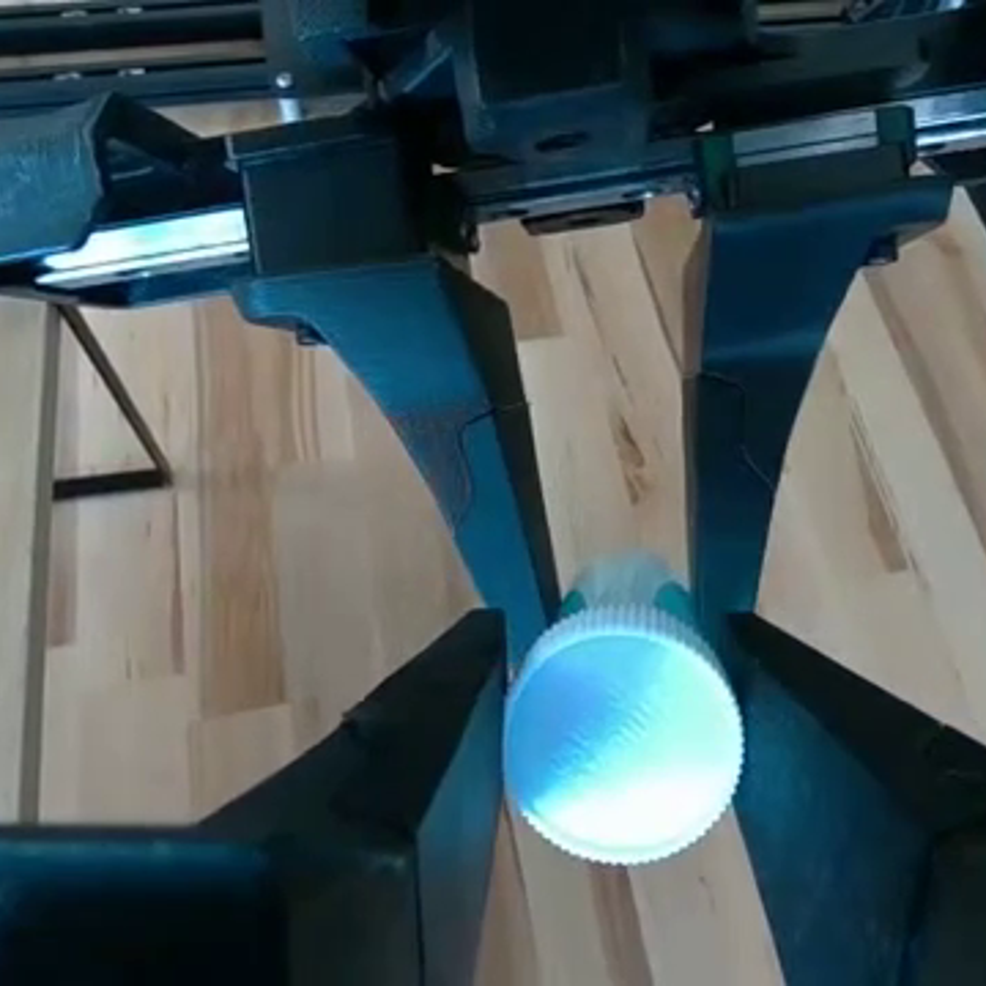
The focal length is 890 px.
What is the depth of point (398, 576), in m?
0.423
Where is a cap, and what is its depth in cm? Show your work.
Position in the image: (623, 721)
Endpoints: (623, 606), (623, 864)
Apparent size = 864 - 606 = 258 px
Real size ≈ 2.6 cm
Distance from the camera = focal length * real size / apparent size = 890 * 2.6 / 258 = 9.0 cm
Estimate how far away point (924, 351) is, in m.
0.507
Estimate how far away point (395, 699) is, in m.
0.078
